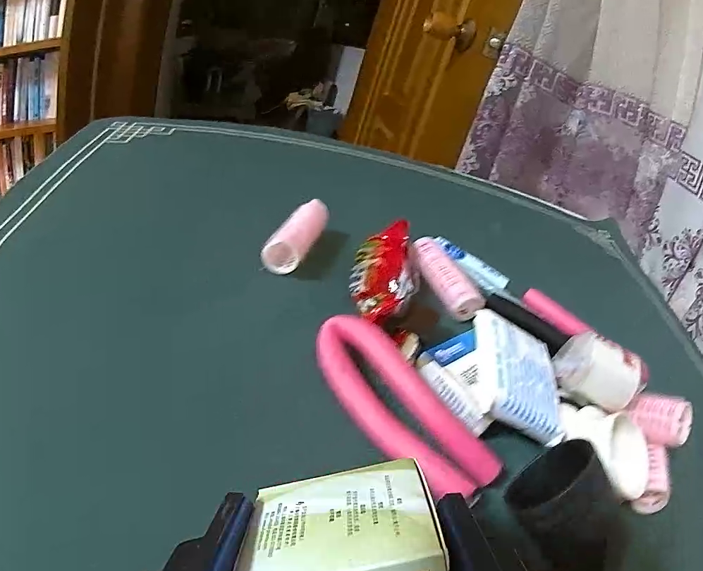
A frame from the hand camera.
1. how far away is point [217, 190] from the camera in this shot
Roughly is fine. Spell it out.
thirty-six centimetres
2. Tell me which of point [271, 41] and point [8, 523] sits nearer to the lens.
point [8, 523]
3. Which is farther away in this picture, point [101, 525] or point [699, 275]?
point [699, 275]
4. Which object lies further away from the lens, point [522, 261] or point [348, 381]?
point [522, 261]
5. how far apart point [348, 381] and point [217, 190]
Roughly is fine. Spell it out.
twenty-three centimetres
